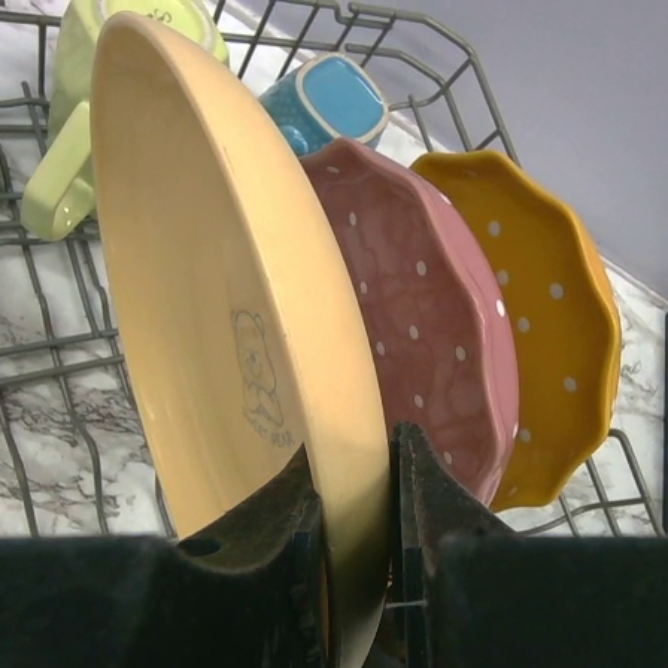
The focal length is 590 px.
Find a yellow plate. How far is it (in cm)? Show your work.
Location: (540, 252)
Endpoints: (494, 152), (569, 475)
Size in pixels = √((569 - 494)² + (475 - 152)²) = 332 px
Actual size ≈ 15.5 cm
Depth = focal length × actual size / size in pixels = 590 × 15.5 / 332 = 27.5 cm
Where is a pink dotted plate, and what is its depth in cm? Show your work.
Location: (421, 276)
Endpoints: (376, 153), (490, 500)
Size in pixels = √((490 - 376)² + (500 - 153)²) = 365 px
Actual size ≈ 14.5 cm
Depth = focal length × actual size / size in pixels = 590 × 14.5 / 365 = 23.4 cm
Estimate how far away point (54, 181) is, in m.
0.259
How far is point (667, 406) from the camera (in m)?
0.558
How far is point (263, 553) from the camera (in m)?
0.070
